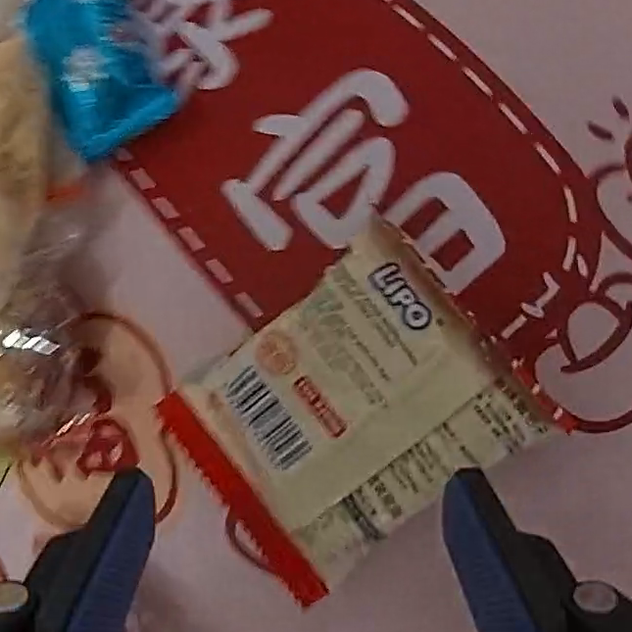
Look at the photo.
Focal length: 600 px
narrower than 3 centimeters, the cream Lipo biscuit pack? True or false?
=> false
Please report the distance between the lens and the blue packet.
=> ~15.8 centimeters
how far apart the cream Lipo biscuit pack at (374, 394) and the blue packet at (101, 61)
=> ~12.2 centimeters
